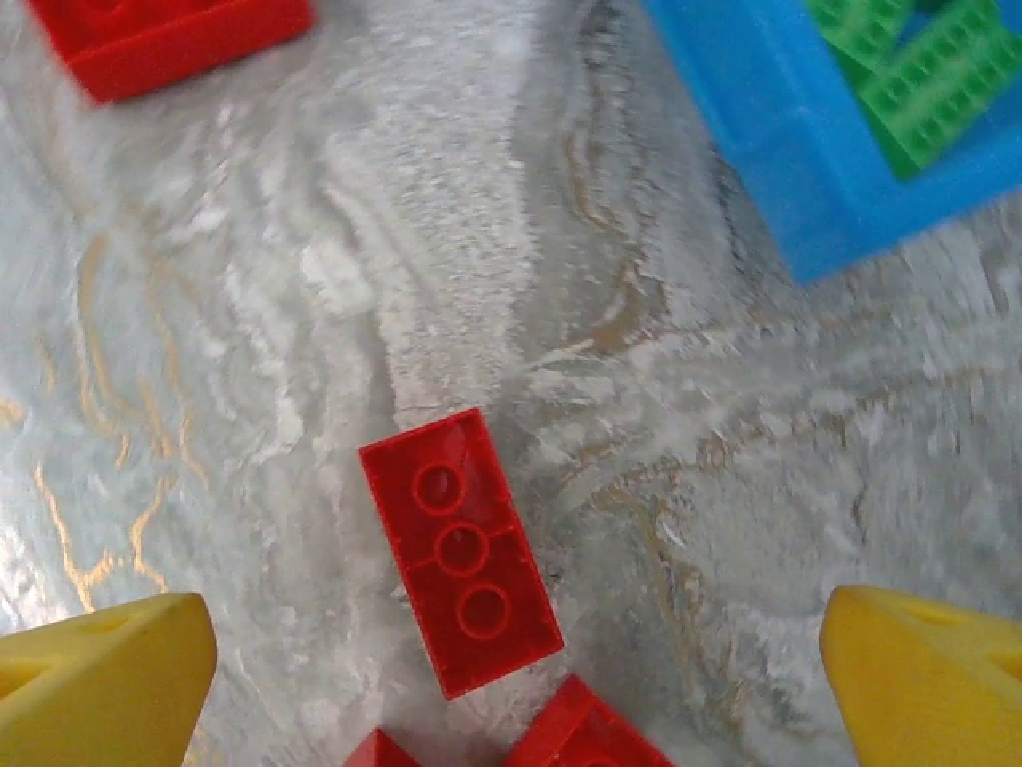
Which border of the frame, left or right, lies furthest from the blue bin at pixel (757, 67)?
A. left
B. right
=> A.
After a 90-degree counterclockwise rotation of the image, is the green lego at pixel (928, 95) positioned above or below the red lego brick at pixel (467, 566)?
A. below
B. above
=> B.
Suppose a toy car drives from the green lego at pixel (928, 95) straight to the photo's right side. Does it have to cross the middle of the photo?
A. no
B. yes
=> A.
Suppose I mirror this picture across its vertical axis. Would the blue bin at pixel (757, 67) then appear on the left or right?
A. right
B. left
=> B.
